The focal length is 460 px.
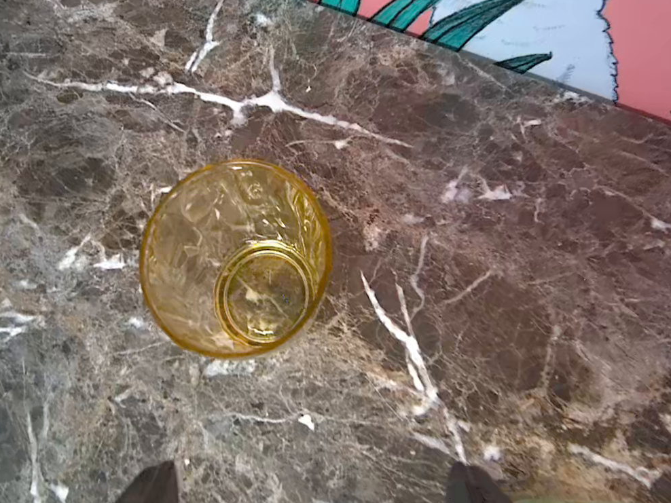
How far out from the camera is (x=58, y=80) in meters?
0.326

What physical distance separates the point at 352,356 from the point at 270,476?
75 millimetres

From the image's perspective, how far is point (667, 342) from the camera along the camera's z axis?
27.3cm

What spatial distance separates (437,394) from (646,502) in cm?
11.3

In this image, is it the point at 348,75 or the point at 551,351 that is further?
the point at 348,75

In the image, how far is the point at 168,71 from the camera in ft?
1.070

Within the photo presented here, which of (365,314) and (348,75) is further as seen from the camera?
(348,75)

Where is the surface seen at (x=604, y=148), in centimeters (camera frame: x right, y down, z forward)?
(17.1, -6.3, 30.5)

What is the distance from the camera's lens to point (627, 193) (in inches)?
11.67

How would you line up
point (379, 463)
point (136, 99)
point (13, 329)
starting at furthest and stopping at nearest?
point (136, 99), point (13, 329), point (379, 463)

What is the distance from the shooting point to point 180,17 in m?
0.339

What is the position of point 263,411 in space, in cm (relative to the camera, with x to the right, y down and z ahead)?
(-4.2, 8.5, 26.4)

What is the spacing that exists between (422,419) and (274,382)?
85mm

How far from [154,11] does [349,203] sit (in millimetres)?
213

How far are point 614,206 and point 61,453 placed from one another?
0.358 metres

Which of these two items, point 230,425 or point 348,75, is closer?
point 230,425

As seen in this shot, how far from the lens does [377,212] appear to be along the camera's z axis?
0.295 m

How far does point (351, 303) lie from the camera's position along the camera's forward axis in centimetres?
28.0

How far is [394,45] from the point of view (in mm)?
328

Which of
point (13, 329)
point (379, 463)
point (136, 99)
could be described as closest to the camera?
point (379, 463)

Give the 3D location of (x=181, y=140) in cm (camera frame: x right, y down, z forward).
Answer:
(-10.8, -7.2, 31.0)

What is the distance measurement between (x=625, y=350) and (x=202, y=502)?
248 mm

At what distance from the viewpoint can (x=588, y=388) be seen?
26.6cm
